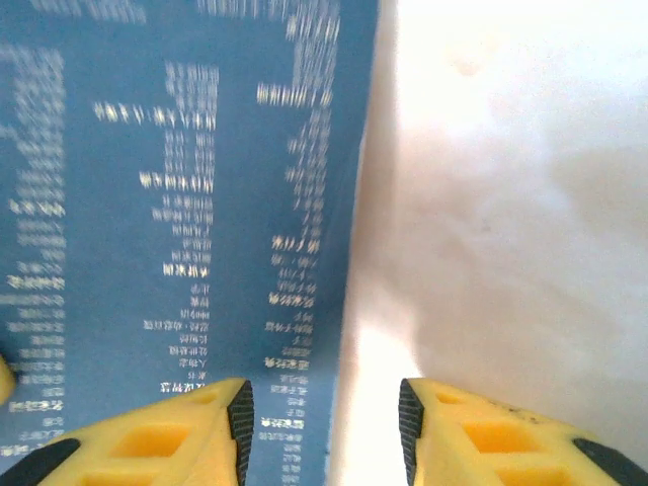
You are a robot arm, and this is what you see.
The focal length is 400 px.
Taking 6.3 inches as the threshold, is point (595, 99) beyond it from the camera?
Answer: No
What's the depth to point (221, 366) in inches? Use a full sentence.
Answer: The image puts point (221, 366) at a depth of 4.1 inches.
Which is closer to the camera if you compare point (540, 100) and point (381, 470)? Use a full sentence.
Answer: Comparing point (540, 100) with point (381, 470), the nearer to the camera is point (540, 100).
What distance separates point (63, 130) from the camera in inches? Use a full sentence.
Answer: The depth of point (63, 130) is 3.4 inches.
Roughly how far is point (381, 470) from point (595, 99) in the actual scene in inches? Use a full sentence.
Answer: The real-world distance between point (381, 470) and point (595, 99) is approximately 4.1 inches.
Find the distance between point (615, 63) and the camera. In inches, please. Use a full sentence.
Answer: The distance from the camera to point (615, 63) is 2.6 inches.
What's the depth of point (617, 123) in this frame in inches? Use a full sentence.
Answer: Along the camera's viewing axis, point (617, 123) is 2.7 inches out.
